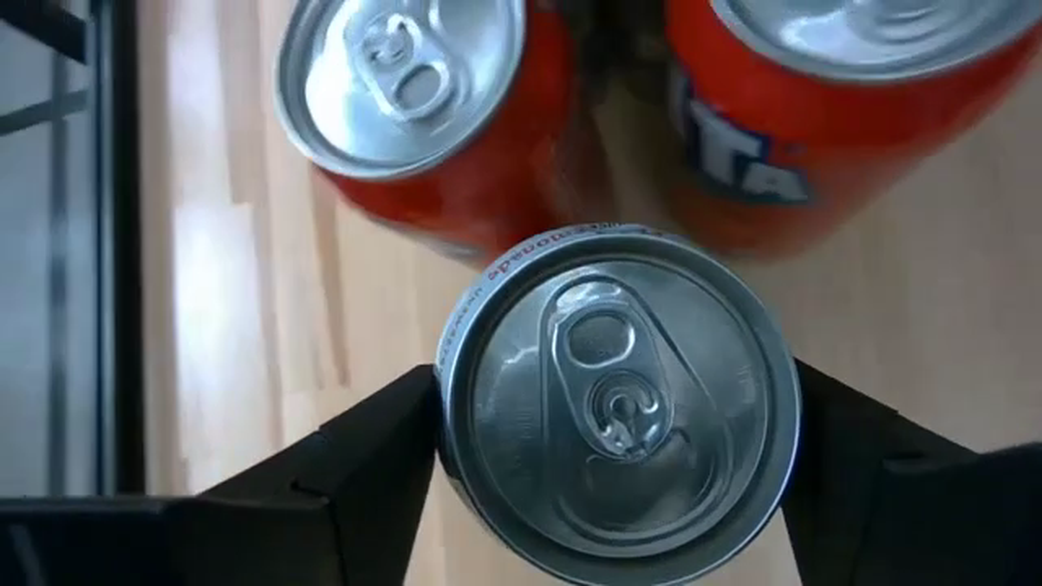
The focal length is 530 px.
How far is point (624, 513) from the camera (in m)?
0.083
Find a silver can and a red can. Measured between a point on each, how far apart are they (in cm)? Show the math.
Silver can: at (616, 368), depth ~ 8.5 cm
Red can: at (831, 88), depth ~ 8.4 cm
Difference in the image plane ~ 5.7 cm
Depth difference = 8.5 - 8.4 = 0.1 cm
Distance = sqrt(difference in the image plane**2 + depth difference**2) = sqrt(5.7**2 + 0.1**2) = 5.7 cm
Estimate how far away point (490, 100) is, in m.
0.097
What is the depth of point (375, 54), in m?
0.105
